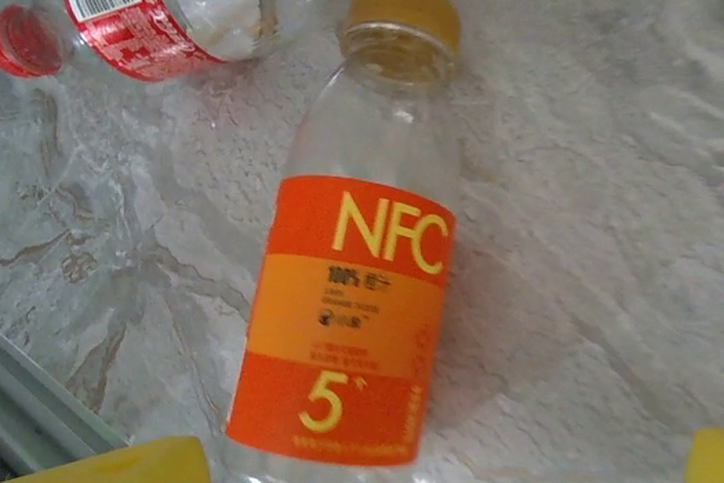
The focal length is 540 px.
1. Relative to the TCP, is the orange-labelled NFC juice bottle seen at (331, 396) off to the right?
no
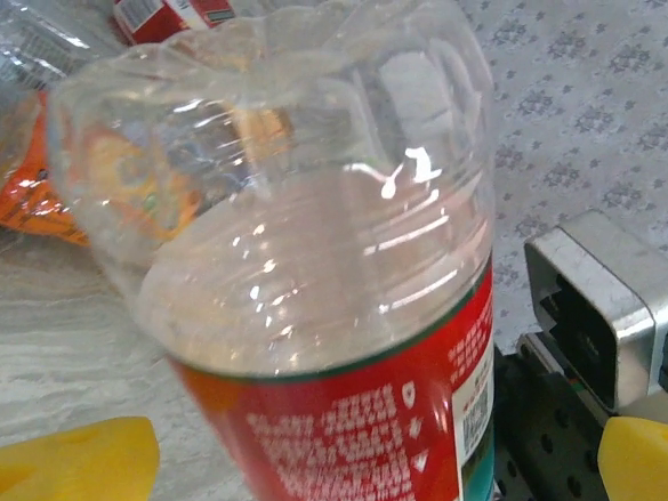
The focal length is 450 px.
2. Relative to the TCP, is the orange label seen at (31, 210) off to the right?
no
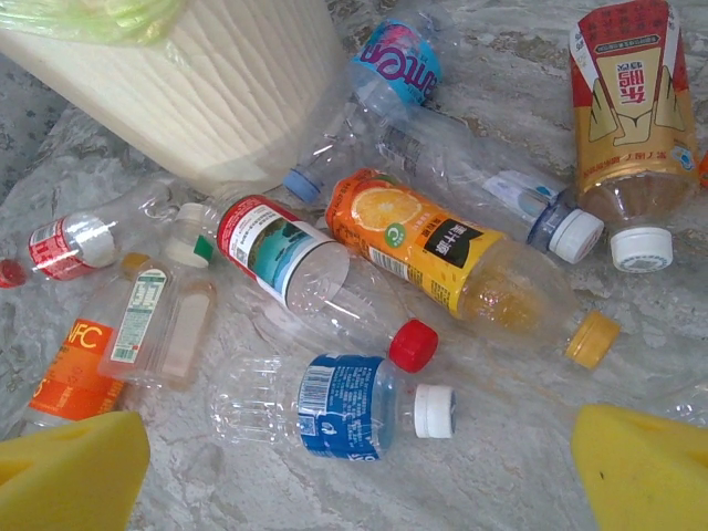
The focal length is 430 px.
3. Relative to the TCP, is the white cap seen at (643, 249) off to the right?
yes
